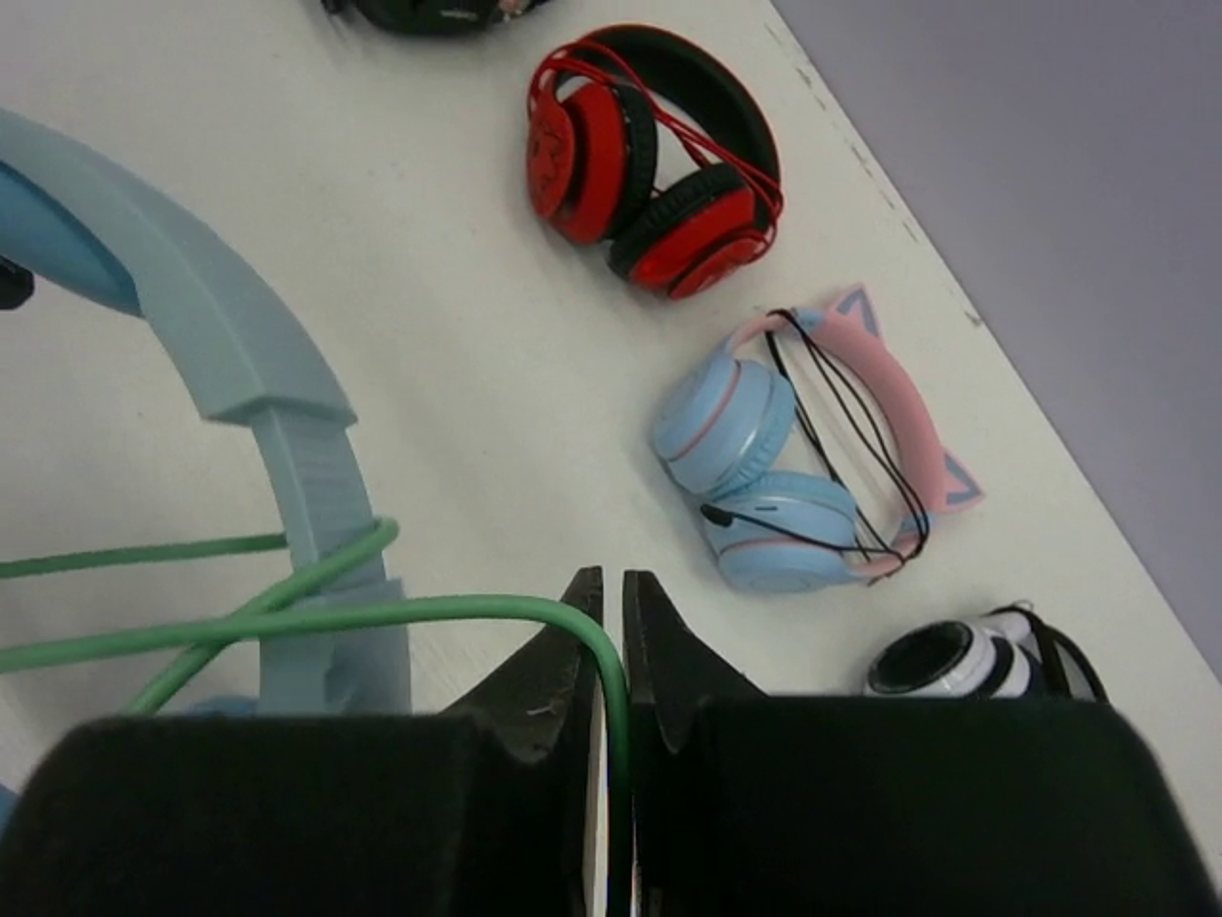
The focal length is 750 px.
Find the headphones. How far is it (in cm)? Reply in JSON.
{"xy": [684, 237], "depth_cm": 41.1}
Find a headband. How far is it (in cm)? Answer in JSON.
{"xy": [846, 333], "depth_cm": 50.1}
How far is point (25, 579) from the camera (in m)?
0.33
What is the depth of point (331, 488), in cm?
11.9
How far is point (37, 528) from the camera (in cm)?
33.1
